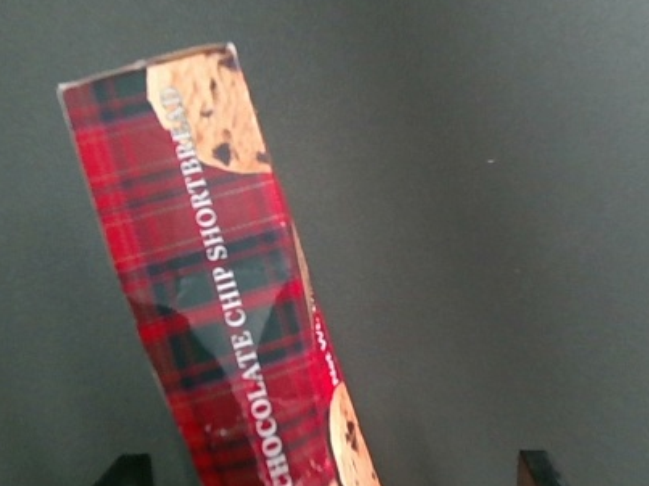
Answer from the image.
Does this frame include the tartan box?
Yep.

